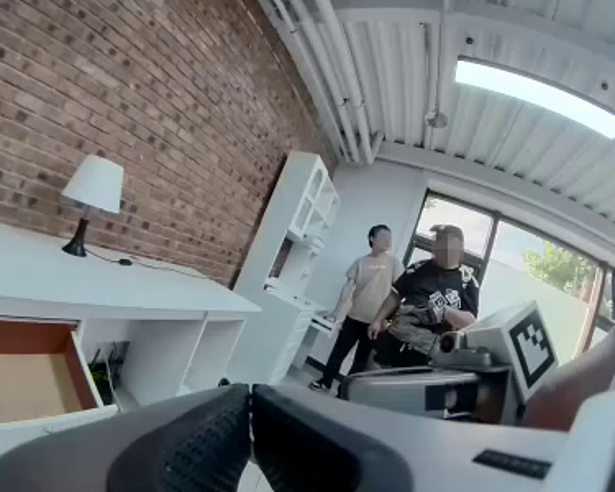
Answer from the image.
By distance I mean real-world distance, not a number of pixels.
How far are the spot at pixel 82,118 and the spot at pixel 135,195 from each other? 44.0 centimeters.
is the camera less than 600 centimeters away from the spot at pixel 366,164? Yep.
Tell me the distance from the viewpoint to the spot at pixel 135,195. 102.2 centimeters.
